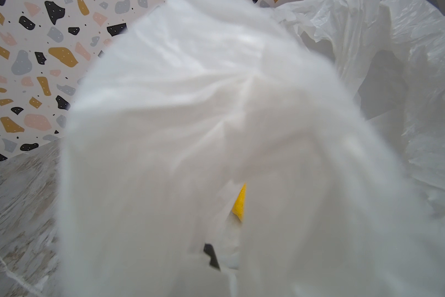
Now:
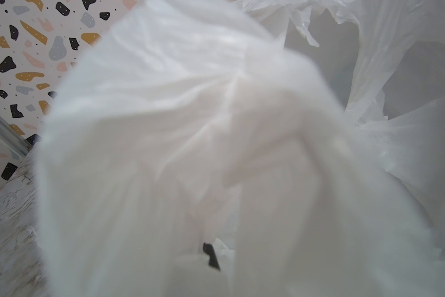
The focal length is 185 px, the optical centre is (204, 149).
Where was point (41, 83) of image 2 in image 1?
[2, 99]
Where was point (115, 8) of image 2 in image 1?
[85, 23]
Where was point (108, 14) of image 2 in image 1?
[77, 29]
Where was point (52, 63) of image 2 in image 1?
[15, 77]
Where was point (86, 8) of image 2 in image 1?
[53, 23]
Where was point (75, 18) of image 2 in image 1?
[41, 33]
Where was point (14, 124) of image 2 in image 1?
out of view
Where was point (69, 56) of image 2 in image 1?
[35, 70]
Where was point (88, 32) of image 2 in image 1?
[56, 46]
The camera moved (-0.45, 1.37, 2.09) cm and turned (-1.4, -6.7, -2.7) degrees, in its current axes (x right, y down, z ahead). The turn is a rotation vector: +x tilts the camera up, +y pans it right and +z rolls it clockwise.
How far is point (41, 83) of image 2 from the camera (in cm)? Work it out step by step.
Same point in image 1: (2, 99)
Lens distortion: small
Corrected for the turn = (2, 99) rotated by (1.4, 6.7, 2.7) degrees = (45, 92)
Shift in y = 92 - 83 = 9 px, too small to triangulate
Depth ≈ 53.3 cm
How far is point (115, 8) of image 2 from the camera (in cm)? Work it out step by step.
Same point in image 1: (85, 23)
Lens distortion: small, but non-square pixels can throw off triangulation
Depth ≈ 48.4 cm
